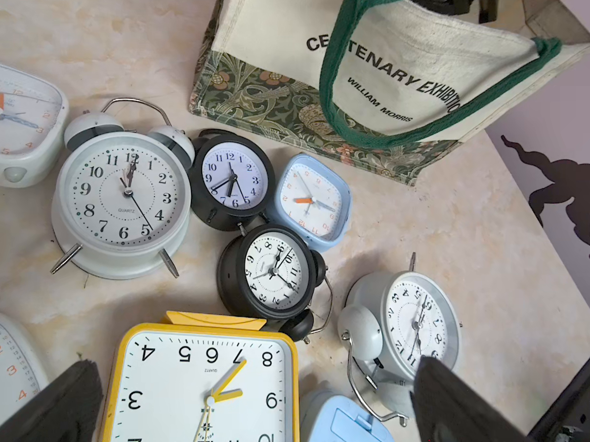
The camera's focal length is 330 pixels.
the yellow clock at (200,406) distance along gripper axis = 9.2 centimetres
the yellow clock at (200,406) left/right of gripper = Left
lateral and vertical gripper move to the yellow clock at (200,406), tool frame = 3.9 centimetres left; 15.9 centimetres down
